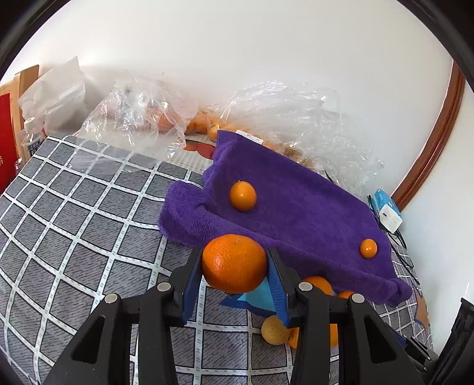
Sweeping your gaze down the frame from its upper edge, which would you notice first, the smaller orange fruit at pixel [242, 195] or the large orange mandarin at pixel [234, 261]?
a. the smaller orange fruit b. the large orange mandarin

a

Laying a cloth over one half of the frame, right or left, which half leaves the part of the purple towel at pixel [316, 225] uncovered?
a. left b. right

a

